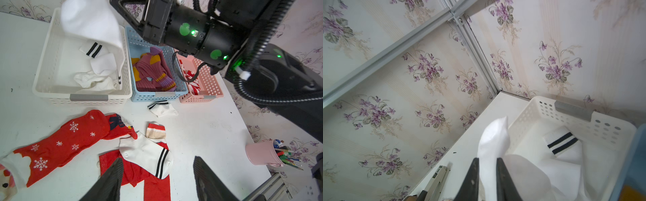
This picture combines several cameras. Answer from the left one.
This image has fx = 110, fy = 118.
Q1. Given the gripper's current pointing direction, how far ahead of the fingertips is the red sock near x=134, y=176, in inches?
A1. Roughly 4.8 in ahead of the tips.

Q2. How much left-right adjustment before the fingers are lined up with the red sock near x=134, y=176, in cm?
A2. Around 6.6 cm to the left.

